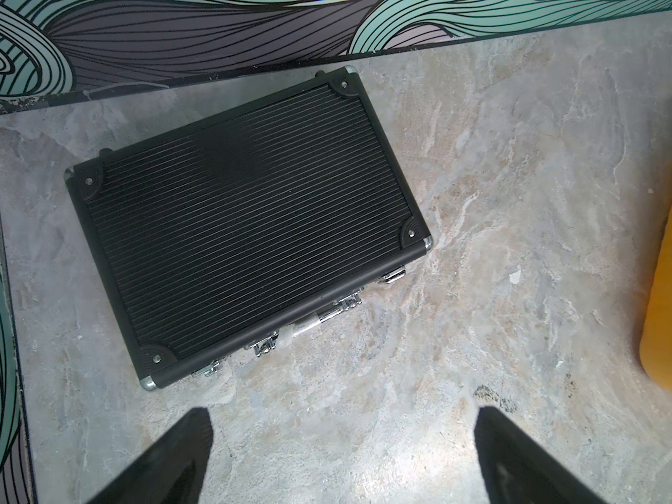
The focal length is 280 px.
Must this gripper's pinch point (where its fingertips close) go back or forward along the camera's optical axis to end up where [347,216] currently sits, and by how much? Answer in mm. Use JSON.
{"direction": "forward", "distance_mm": 185}

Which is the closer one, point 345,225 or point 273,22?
point 345,225

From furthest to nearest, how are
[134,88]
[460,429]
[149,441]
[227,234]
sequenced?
1. [134,88]
2. [460,429]
3. [149,441]
4. [227,234]

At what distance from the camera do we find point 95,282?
307 millimetres

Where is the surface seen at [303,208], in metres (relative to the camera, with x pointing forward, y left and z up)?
(0.277, 0.031, 0.039)

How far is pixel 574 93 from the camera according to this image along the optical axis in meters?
0.402

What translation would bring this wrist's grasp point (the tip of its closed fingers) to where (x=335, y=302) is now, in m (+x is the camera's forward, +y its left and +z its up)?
(0.189, 0.003, 0.004)

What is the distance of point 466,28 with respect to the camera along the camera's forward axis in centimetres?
39.3

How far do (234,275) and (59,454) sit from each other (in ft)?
0.817

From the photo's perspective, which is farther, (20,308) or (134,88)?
(134,88)

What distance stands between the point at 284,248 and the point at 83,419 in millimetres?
264

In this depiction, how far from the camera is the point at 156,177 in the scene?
0.267 meters

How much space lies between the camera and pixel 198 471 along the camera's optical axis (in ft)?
0.279

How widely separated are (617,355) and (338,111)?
449 mm

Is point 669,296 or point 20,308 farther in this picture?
point 669,296

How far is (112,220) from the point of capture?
0.258m

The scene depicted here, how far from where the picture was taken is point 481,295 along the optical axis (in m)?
0.346

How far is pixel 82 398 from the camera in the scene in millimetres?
291

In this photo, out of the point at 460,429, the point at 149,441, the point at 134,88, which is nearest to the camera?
the point at 149,441

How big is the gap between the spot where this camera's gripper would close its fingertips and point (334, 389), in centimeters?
23.9

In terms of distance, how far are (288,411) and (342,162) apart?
0.839 feet

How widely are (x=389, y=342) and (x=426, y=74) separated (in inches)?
13.14

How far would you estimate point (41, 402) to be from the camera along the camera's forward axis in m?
0.287

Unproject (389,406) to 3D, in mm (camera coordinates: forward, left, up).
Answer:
(317, -62, -165)

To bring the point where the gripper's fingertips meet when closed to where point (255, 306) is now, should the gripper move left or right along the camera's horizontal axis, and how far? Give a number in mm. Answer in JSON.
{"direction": "left", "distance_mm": 75}

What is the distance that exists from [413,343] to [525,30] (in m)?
0.451

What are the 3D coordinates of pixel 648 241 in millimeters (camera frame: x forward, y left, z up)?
(380, -432, 14)
